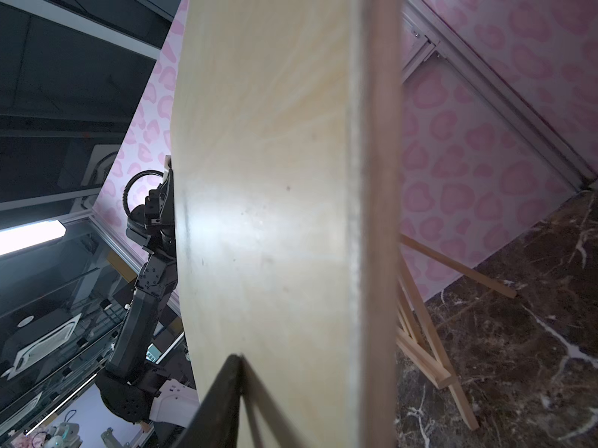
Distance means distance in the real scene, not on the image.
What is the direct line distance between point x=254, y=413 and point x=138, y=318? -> Estimated: 0.530 metres.
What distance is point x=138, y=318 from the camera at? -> About 0.491 metres from the camera.
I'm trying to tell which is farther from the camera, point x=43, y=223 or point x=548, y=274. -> Point x=43, y=223 is deeper.
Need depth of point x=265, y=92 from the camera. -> Close to 0.063 metres.
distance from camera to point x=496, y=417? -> Depth: 0.336 metres.
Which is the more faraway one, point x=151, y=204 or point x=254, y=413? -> Point x=151, y=204, I'd say.
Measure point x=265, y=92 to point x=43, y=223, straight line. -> Approximately 1.026 metres.
